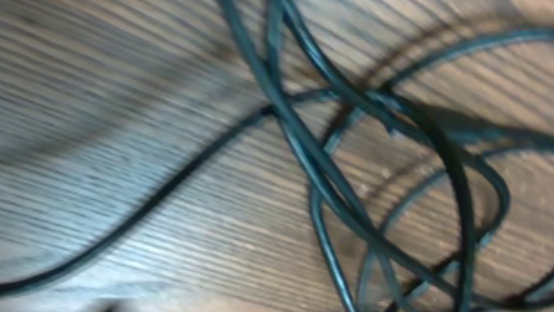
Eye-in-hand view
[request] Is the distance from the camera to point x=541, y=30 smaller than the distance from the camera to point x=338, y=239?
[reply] yes
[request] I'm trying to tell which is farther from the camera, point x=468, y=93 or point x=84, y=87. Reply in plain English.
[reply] Looks like point x=468, y=93.
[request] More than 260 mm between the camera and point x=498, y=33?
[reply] no
